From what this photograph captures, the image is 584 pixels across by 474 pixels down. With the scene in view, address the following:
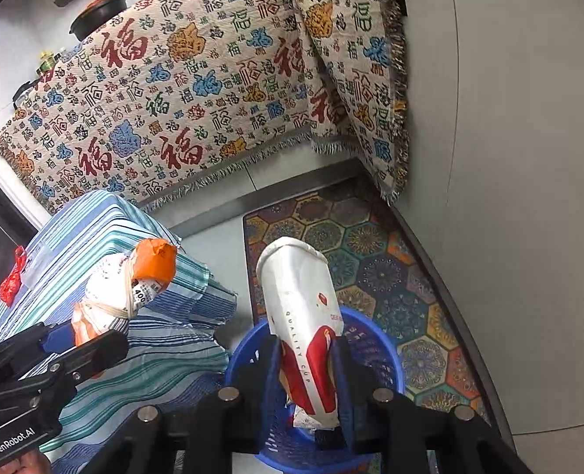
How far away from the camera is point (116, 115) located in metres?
0.553

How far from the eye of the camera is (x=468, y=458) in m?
0.037

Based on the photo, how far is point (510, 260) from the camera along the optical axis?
26.6cm

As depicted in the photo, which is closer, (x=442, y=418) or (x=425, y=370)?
(x=442, y=418)

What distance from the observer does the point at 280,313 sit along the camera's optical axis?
0.104m

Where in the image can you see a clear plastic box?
(40, 264)

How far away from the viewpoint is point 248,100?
63.5 centimetres

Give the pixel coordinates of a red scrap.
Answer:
[12, 280]

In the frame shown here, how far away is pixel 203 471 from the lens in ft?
0.131

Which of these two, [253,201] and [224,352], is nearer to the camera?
[224,352]

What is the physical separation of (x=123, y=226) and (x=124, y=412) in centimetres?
25.5

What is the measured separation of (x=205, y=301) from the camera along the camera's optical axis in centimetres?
47.8

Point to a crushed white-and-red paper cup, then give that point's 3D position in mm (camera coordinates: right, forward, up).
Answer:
[302,314], at (4, 100, -30)

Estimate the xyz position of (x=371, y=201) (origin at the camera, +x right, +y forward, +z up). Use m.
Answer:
(0.260, 0.855, 0.122)

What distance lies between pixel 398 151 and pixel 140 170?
0.680 metres

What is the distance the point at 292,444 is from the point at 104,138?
860 millimetres

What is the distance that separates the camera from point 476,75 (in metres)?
0.215

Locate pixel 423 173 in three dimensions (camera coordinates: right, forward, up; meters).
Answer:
(0.243, 0.453, 0.125)

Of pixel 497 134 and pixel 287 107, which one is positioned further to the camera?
pixel 287 107

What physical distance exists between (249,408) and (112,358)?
0.327 feet
